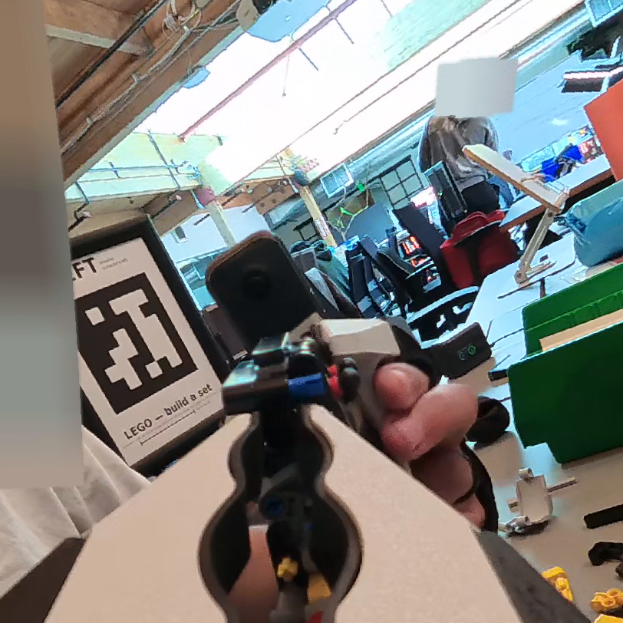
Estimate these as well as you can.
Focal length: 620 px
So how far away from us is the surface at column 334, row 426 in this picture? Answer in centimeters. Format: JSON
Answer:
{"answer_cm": 12.0}
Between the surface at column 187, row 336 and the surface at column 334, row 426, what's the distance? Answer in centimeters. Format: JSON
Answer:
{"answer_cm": 80.2}
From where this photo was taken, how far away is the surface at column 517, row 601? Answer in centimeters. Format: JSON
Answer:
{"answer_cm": 7.6}
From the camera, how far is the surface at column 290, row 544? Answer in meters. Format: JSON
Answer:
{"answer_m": 0.138}
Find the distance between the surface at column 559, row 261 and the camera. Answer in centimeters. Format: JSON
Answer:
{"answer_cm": 149.7}
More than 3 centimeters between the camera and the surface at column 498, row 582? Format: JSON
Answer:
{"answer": true}
